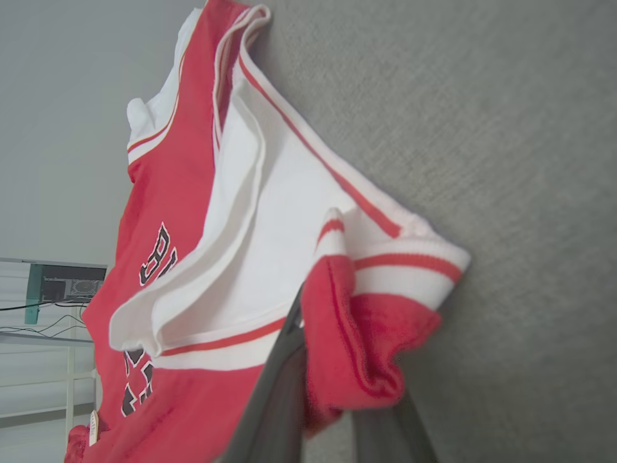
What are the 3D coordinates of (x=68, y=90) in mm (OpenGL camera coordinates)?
(-443, 259, -617)

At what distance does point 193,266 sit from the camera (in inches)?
5.57

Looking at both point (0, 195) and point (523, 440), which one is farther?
point (0, 195)

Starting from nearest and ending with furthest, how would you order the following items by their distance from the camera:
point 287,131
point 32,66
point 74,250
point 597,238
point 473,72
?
point 597,238, point 473,72, point 287,131, point 32,66, point 74,250

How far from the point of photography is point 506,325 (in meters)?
0.062

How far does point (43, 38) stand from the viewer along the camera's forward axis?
1.773 feet

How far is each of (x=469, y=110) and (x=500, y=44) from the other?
1.4 centimetres

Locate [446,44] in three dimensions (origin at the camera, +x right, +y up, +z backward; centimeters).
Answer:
(3.3, 4.5, -7.8)

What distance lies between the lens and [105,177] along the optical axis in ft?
2.597

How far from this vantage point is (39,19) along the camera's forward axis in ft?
1.702

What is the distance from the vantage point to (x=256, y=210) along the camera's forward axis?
12.6 centimetres

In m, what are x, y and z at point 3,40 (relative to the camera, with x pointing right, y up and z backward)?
(-0.485, 0.305, -0.526)

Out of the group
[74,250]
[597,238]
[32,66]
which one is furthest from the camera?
[74,250]

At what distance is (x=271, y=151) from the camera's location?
0.400 ft

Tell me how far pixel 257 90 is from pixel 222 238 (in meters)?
0.060

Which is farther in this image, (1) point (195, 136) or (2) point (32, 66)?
(2) point (32, 66)

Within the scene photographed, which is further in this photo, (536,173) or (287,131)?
(287,131)

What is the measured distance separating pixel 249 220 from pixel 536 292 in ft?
0.323

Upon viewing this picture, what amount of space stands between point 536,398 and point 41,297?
168.5cm

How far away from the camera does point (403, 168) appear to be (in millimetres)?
85

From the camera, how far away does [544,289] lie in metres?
0.057
